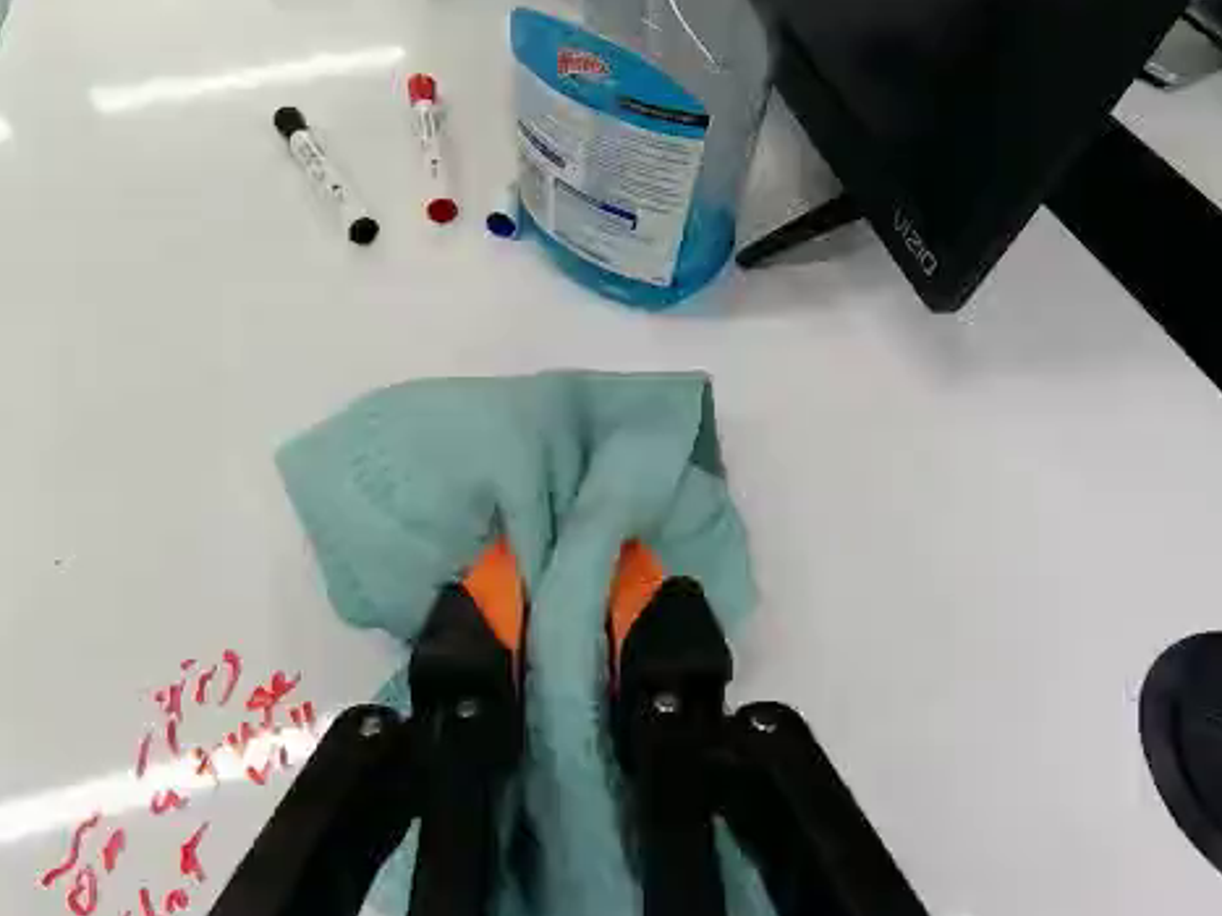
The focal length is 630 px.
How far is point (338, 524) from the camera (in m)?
0.185
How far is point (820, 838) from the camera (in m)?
0.100
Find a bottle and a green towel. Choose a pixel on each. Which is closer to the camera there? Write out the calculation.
Bottle: pixel (637, 37), depth ~ 21.0 cm
Green towel: pixel (574, 461), depth ~ 16.3 cm
Comparison: 16.3 < 21.0
Answer: green towel
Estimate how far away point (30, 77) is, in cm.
42.5
